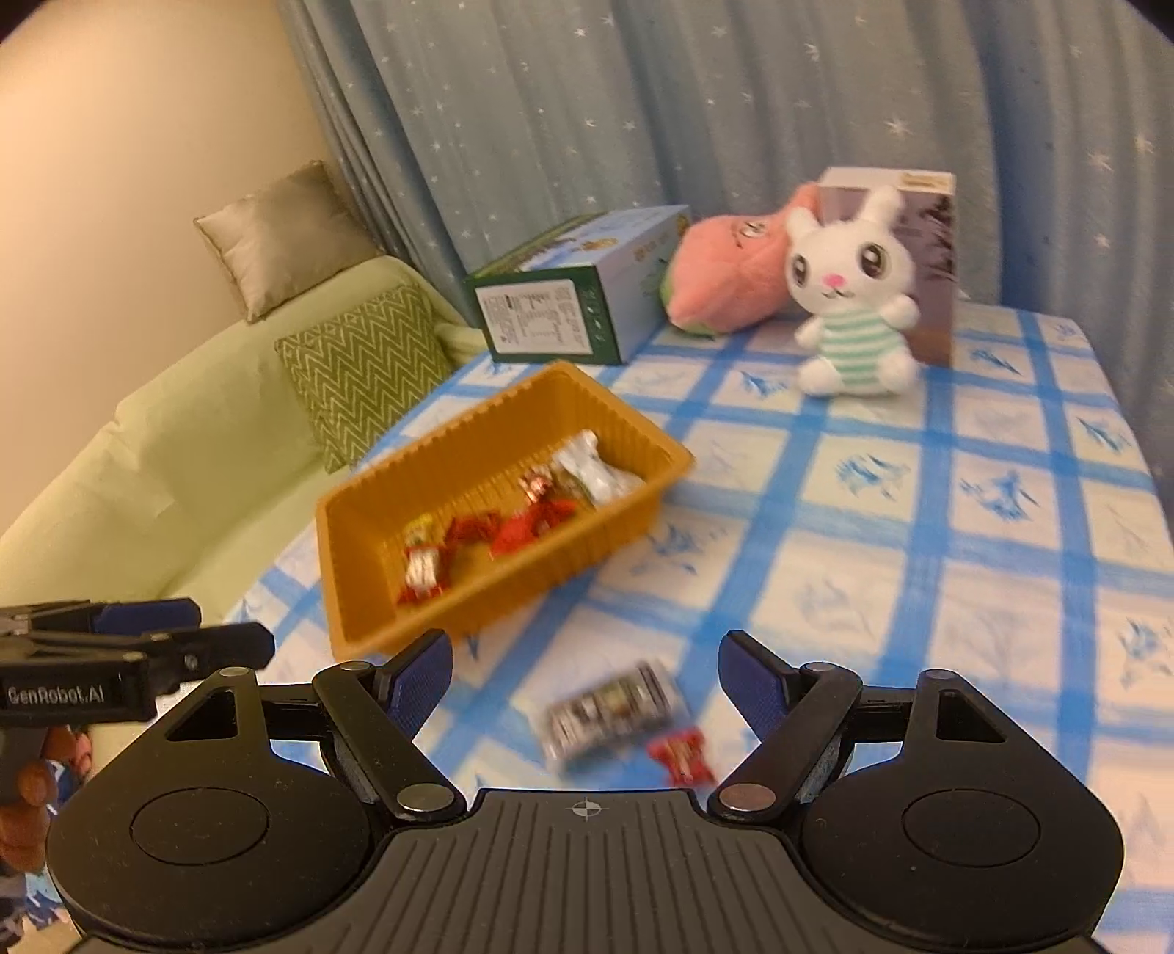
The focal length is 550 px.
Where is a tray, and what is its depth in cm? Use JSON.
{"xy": [470, 461], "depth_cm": 50.3}
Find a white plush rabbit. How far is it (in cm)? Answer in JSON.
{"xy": [850, 273], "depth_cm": 39.3}
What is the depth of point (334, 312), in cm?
126.5
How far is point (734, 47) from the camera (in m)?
0.541
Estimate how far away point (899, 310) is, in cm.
38.8
